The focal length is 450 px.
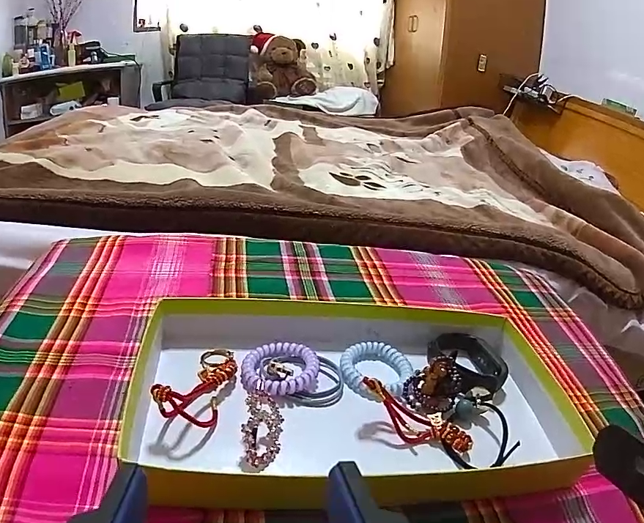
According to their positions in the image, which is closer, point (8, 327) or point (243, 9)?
point (8, 327)

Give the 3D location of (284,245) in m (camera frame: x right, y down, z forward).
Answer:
(-0.039, -0.017, 0.476)

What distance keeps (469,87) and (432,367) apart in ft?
6.679

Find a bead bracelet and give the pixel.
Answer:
[433,384]

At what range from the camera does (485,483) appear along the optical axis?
209 millimetres

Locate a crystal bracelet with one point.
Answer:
[261, 432]

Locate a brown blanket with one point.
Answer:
(279,168)

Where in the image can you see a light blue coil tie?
(378,366)

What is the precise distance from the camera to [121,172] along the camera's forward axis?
0.806m

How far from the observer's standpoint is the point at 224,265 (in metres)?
0.422

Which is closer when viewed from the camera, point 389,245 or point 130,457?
point 130,457

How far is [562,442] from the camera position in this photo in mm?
260

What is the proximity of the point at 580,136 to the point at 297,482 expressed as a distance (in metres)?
1.913

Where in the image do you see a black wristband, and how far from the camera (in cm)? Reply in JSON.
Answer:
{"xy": [477, 355], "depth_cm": 33.6}

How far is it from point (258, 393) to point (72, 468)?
0.122 m

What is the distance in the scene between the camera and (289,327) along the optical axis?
32.1 cm

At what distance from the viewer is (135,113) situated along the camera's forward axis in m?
1.646

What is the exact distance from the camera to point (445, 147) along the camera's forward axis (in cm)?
165.8

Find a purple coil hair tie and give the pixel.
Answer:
(279, 368)

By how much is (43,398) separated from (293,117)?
1.716 m

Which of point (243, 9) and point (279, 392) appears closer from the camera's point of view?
point (279, 392)

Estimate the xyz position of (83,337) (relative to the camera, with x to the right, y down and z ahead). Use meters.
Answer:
(-0.173, 0.051, 0.294)

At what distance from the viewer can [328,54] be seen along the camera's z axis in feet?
8.343
